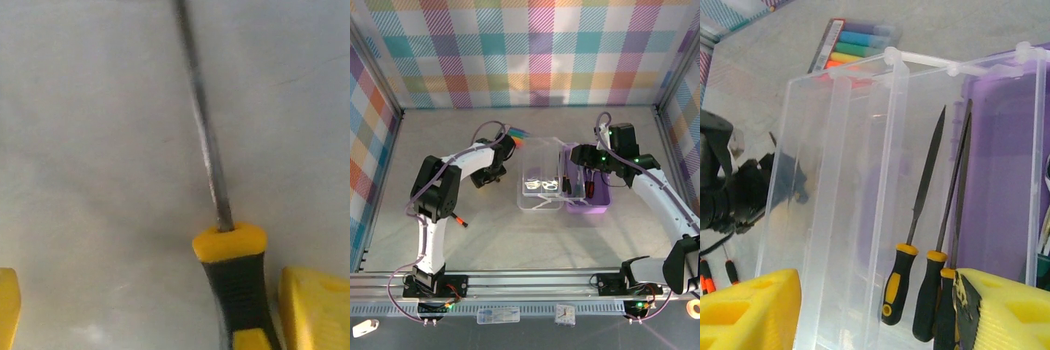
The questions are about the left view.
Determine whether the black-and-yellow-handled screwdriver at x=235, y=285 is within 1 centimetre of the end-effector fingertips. no
